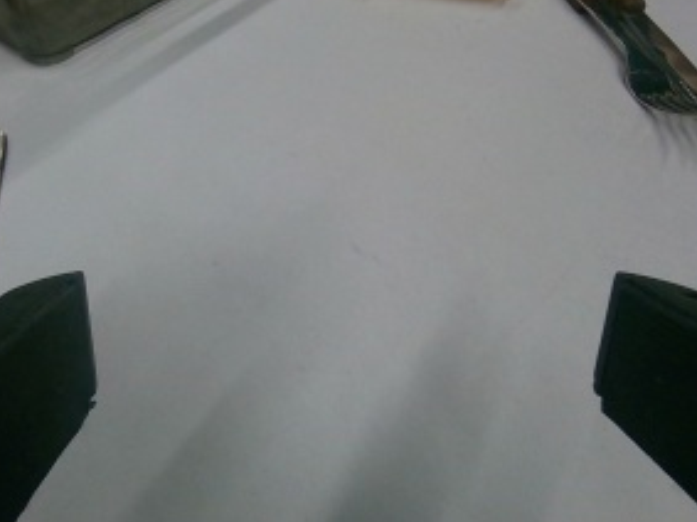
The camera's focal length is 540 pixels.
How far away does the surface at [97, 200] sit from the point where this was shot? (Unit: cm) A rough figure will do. Roughly 16 cm from the viewpoint.
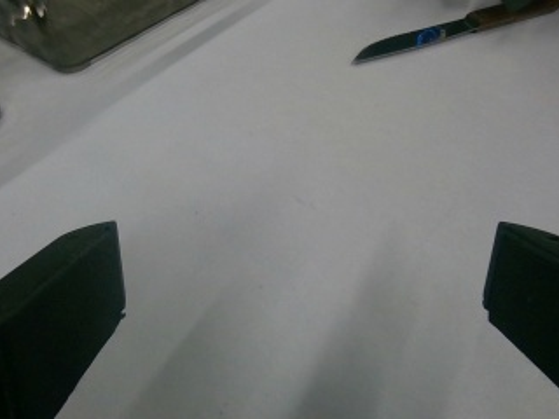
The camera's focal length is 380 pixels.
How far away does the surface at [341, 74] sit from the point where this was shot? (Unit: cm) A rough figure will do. Roughly 22 cm from the viewpoint.
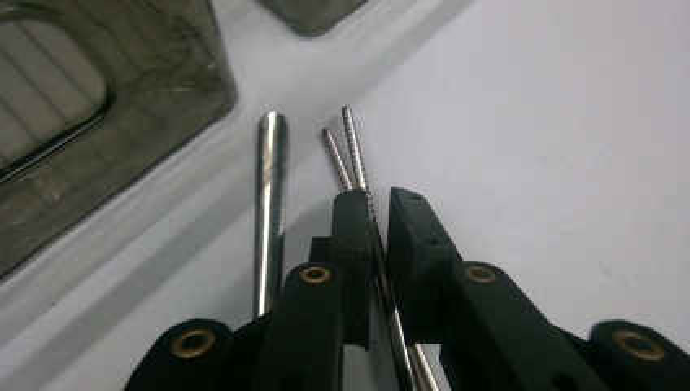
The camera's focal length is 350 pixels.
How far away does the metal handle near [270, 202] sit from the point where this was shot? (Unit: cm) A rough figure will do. Roughly 12 cm from the viewpoint.
